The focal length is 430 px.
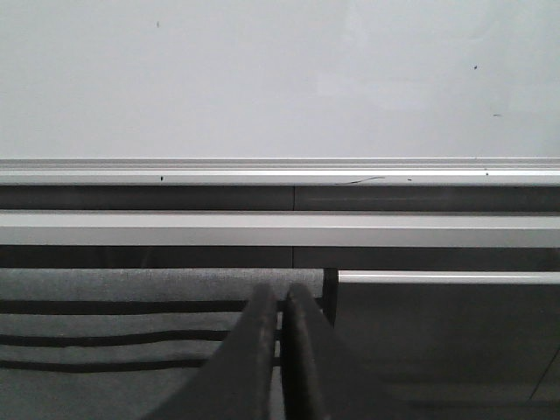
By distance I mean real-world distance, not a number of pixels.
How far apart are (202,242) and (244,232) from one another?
0.035 m

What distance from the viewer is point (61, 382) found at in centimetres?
44.3

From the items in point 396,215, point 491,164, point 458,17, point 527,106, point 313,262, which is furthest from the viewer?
point 313,262

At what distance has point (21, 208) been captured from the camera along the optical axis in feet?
1.106

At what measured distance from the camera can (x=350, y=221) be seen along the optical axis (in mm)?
324

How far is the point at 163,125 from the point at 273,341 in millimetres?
223

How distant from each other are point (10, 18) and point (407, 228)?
0.286m

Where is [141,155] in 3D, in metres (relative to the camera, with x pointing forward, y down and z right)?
(0.296, -0.025, -0.095)

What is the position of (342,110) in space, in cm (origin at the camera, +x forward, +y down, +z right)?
(27.3, -5.2, 3.9)

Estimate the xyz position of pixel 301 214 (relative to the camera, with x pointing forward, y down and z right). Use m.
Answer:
(0.329, 0.017, 0.016)

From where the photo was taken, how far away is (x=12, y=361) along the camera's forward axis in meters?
0.419

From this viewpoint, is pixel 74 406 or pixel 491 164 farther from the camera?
pixel 74 406

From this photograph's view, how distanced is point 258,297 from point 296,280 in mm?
265

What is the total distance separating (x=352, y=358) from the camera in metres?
0.079

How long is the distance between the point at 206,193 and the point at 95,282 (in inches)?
5.19

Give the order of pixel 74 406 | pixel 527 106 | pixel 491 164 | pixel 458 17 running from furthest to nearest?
pixel 74 406 → pixel 491 164 → pixel 527 106 → pixel 458 17

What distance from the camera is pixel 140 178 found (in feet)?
0.988

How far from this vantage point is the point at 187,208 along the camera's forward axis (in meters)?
0.333

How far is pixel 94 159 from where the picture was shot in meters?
0.298

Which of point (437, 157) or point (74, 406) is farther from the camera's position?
point (74, 406)

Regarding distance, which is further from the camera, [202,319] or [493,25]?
[202,319]

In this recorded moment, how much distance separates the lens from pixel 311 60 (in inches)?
10.08
